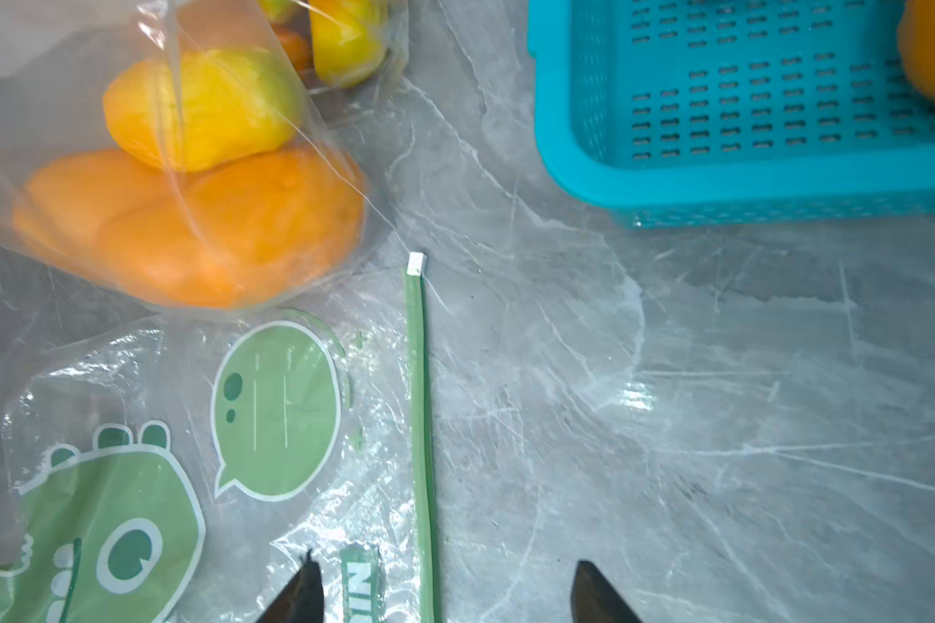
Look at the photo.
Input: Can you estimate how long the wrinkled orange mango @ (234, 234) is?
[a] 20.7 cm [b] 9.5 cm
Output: [a] 20.7 cm
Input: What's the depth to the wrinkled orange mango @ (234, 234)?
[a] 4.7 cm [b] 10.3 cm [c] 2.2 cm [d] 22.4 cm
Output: [d] 22.4 cm
